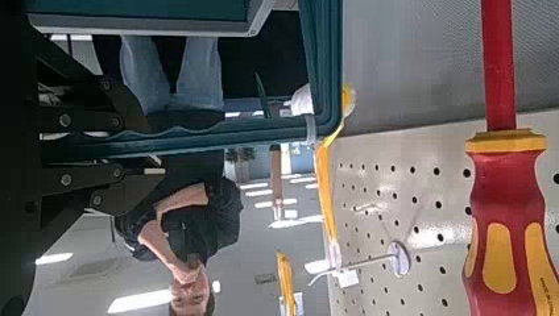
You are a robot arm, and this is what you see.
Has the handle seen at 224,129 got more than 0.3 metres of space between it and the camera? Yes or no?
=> No
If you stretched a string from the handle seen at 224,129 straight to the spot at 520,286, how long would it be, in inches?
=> 5.2 inches
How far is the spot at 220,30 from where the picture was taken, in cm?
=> 26.3 centimetres
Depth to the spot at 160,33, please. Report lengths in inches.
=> 10.0 inches
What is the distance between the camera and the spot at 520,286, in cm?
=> 10.4 centimetres
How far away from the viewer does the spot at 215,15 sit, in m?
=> 0.260 metres
